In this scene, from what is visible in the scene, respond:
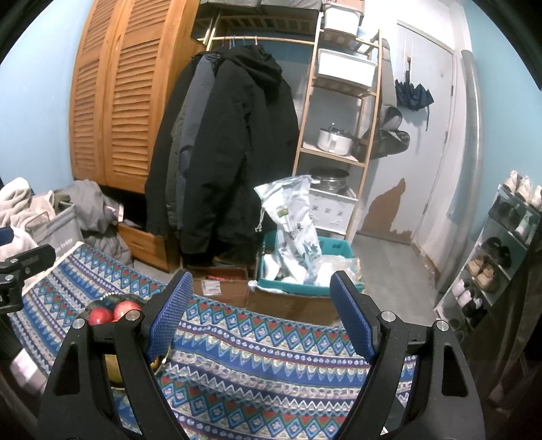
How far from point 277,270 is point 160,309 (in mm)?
637

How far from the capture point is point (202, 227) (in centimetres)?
68.1

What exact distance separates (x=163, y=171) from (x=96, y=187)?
0.452 metres

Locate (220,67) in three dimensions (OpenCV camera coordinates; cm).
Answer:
(-13.7, -49.9, 54.7)

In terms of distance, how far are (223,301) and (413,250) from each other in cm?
174.1

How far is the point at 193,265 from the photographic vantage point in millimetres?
911

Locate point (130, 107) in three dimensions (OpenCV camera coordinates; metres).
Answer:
(-0.543, -0.460, 0.644)

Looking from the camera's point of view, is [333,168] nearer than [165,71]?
No

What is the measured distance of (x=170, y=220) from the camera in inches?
28.43

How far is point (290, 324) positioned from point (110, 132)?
3.336 ft

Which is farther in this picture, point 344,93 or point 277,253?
point 344,93

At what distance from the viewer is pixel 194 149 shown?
0.597 meters

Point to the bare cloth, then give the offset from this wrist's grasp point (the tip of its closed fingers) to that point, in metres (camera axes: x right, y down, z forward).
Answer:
(271, 355), offset (0.018, 0.251, 0.243)

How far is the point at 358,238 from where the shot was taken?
1.655 meters

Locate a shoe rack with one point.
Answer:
(491, 257)

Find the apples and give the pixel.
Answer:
(127, 310)

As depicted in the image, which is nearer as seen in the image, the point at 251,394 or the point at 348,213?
the point at 251,394

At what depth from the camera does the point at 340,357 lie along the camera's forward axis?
1.219ft

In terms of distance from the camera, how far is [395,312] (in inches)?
36.74

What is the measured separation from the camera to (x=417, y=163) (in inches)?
52.73
